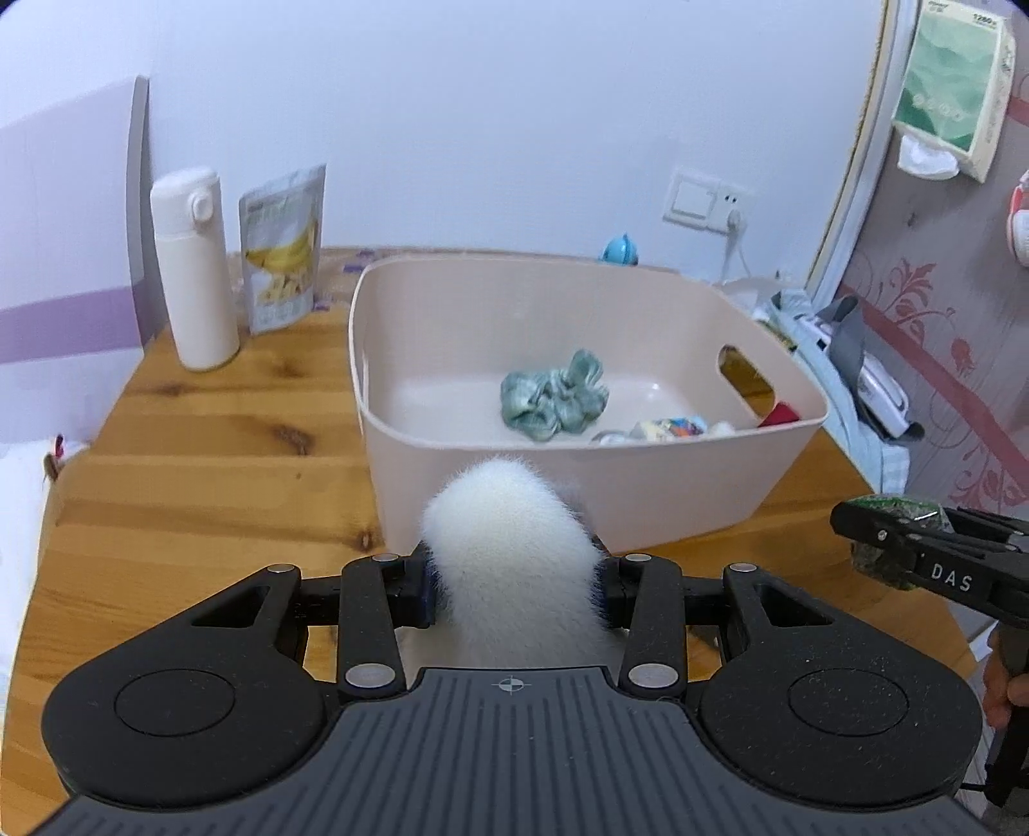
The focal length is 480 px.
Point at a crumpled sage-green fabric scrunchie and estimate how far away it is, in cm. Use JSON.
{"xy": [554, 399], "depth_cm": 38.2}
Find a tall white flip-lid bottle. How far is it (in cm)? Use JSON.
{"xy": [197, 271], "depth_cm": 32.4}
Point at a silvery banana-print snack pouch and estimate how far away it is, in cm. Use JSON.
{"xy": [283, 248], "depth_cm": 41.1}
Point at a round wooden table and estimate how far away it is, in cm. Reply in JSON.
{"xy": [193, 451], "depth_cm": 31.2}
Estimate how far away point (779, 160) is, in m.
0.659
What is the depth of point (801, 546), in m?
0.331
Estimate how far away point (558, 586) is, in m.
0.107
